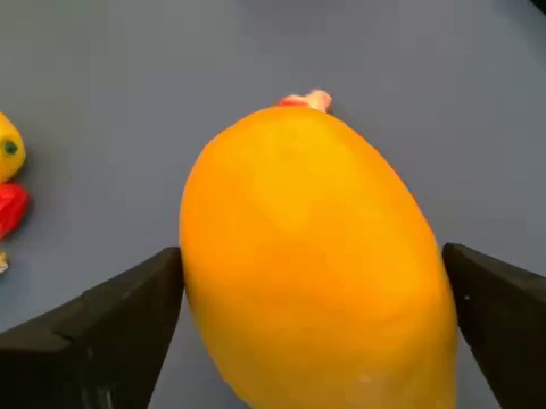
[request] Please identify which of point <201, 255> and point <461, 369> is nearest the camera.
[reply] point <201, 255>
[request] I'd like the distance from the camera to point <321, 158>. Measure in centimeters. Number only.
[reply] 9.5
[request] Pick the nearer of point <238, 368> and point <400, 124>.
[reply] point <238, 368>
